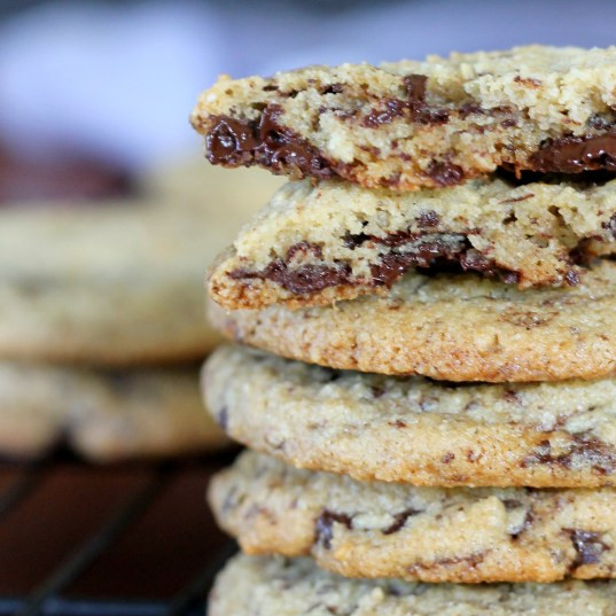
Input: From where this photo was taken, how far away is the melted chocolate chunk at (x=266, y=146) in mm? Format: JSON
Output: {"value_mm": 270}
Input: What depth does the camera see the point at (x=439, y=76) at in mm? Format: JSON
Output: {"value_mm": 269}
Input: Q: distance between the melted chocolate chunk at (x=266, y=146) and the point at (x=365, y=193) in mm? Format: JSON
Output: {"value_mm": 14}
Input: the depth at the point at (x=485, y=347) in mm? Format: JSON
Output: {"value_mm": 267}
Input: Now find how far the point at (x=260, y=408) is from the point at (x=439, y=76). I need it in mm. Format: JSON
Output: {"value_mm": 50}
Input: What depth would a depth sensor at the camera report for the point at (x=365, y=193) in mm? Format: JSON
Output: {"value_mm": 270}
